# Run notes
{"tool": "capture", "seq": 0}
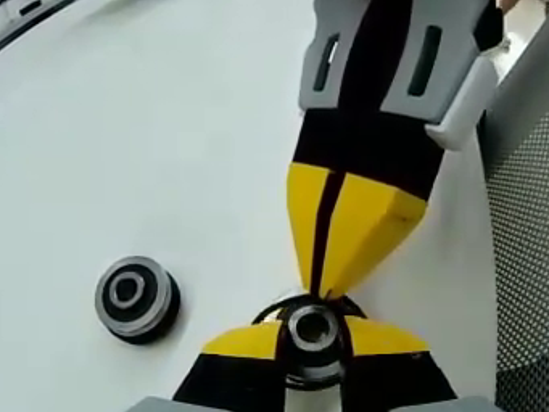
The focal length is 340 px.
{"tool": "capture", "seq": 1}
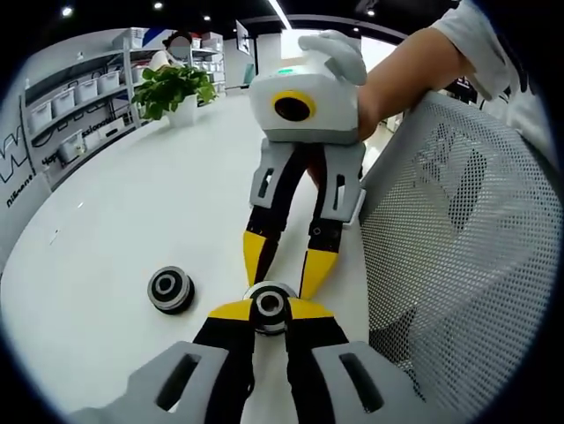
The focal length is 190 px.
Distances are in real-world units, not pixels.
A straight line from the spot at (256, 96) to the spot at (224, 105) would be 44.1 inches long.
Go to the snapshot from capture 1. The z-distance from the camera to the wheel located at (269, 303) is 5.2 inches.
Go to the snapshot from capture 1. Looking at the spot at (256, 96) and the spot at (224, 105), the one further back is the spot at (224, 105).
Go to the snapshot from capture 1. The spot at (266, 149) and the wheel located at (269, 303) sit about 5.0 inches from each other.
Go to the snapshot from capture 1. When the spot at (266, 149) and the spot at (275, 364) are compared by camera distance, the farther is the spot at (266, 149).
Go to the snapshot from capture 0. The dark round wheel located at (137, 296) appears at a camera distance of 5.7 inches.
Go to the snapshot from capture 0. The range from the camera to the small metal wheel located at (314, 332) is 5.2 inches.
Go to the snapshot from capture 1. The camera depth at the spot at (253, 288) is 5.3 inches.
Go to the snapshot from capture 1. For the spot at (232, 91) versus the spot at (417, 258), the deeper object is the spot at (232, 91).
